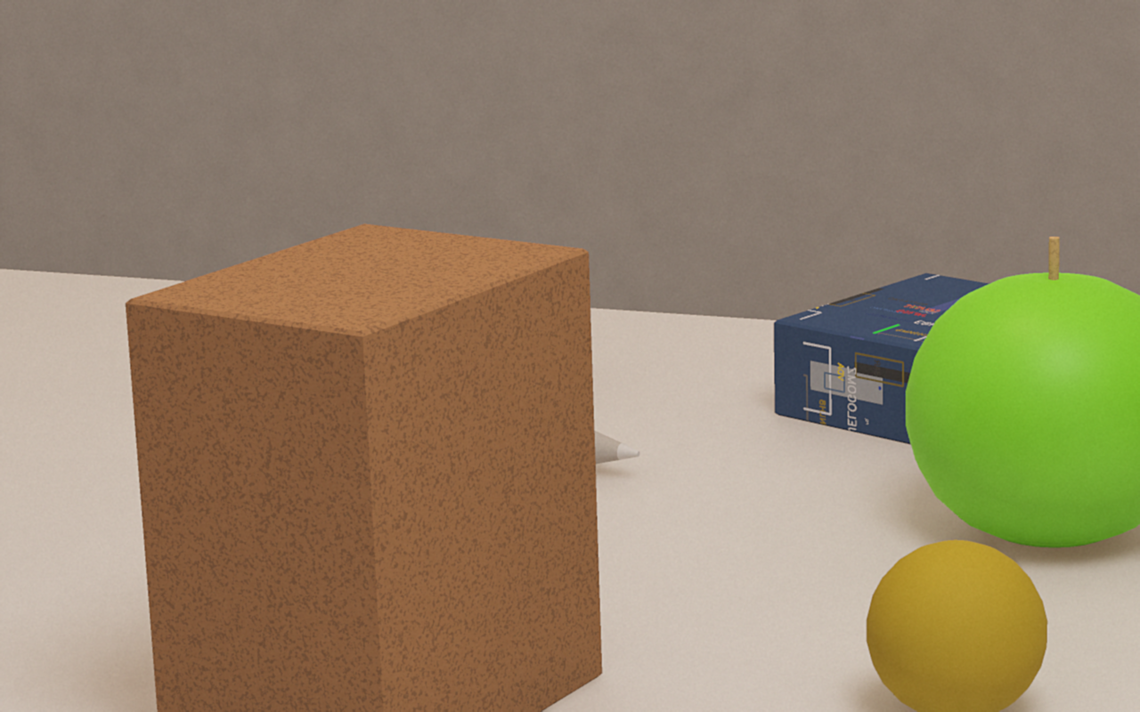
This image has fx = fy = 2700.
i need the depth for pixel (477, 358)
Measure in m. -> Approximately 0.533 meters.
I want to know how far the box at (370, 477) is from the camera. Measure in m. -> It's 0.508 meters away.
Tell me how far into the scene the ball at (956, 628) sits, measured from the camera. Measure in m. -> The camera is 0.537 meters from the ball at (956, 628).
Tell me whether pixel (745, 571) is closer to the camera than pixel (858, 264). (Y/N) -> Y.
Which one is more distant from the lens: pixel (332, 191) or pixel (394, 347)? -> Pixel (332, 191) is further away.
